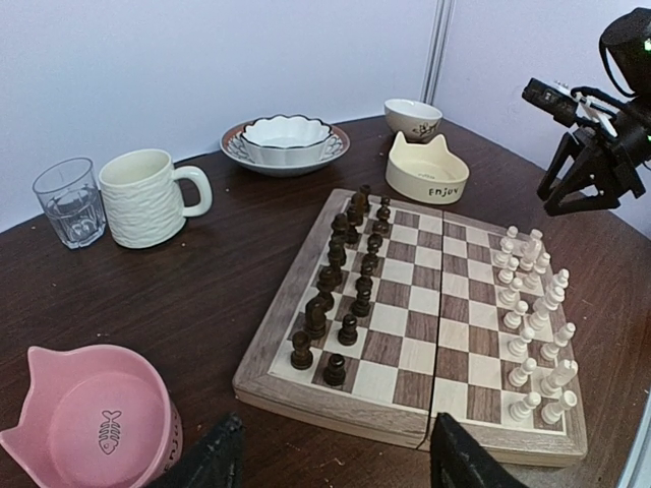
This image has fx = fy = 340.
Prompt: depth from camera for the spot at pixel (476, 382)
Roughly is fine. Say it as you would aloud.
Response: Two hundred forty-one millimetres.

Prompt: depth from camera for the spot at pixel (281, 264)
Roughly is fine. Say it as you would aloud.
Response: Three hundred sixty millimetres.

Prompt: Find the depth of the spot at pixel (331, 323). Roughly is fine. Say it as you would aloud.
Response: Two hundred seventy-seven millimetres.

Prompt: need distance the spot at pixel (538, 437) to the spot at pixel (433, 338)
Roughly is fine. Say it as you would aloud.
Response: One hundred twenty-two millimetres.

